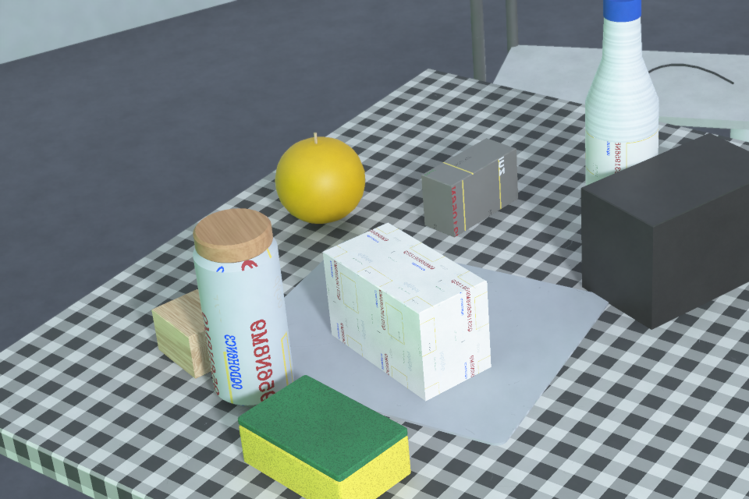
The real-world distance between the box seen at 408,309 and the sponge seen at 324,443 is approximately 5.0 inches.
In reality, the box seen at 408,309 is 4.1 inches wide.
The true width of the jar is 2.4 inches.
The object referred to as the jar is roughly 5.9 inches long.
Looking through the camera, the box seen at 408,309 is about 45.4 inches away.
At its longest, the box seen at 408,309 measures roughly 6.1 inches.
